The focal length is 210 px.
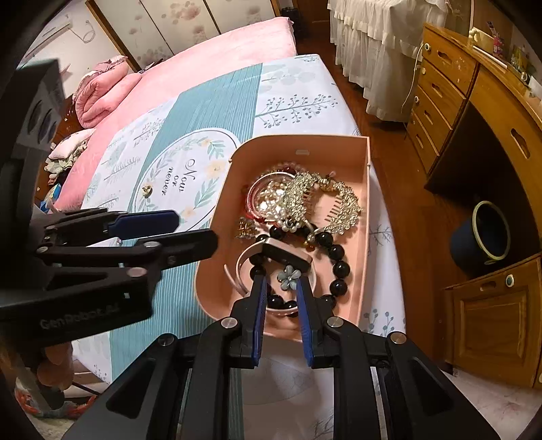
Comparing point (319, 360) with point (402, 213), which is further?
point (402, 213)

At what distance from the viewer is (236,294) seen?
187 millimetres

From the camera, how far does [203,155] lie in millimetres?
278

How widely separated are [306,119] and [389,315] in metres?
0.26

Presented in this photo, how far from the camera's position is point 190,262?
0.11 metres

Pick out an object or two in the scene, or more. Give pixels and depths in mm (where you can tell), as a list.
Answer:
- pink tray (366,216): 145 mm
- black bead bracelet (339,252)
- small flower clip (289,276): 174 mm
- gold hair comb (342,203): 192 mm

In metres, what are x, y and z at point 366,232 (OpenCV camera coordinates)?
(0.061, 0.000, 0.139)

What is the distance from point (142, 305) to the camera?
6.1 centimetres

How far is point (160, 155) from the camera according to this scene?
12.36 inches

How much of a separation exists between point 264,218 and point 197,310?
120 mm

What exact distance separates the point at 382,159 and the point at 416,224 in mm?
385

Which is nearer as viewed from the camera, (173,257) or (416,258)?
(173,257)

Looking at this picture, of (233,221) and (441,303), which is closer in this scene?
(233,221)

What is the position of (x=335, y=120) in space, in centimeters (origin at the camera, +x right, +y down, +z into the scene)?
(7.5, -15.4, 24.6)

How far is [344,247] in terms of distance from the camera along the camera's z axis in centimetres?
18.3

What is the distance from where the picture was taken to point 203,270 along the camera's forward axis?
0.534 feet

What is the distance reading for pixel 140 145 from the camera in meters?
0.36

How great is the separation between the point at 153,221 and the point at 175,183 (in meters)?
0.16
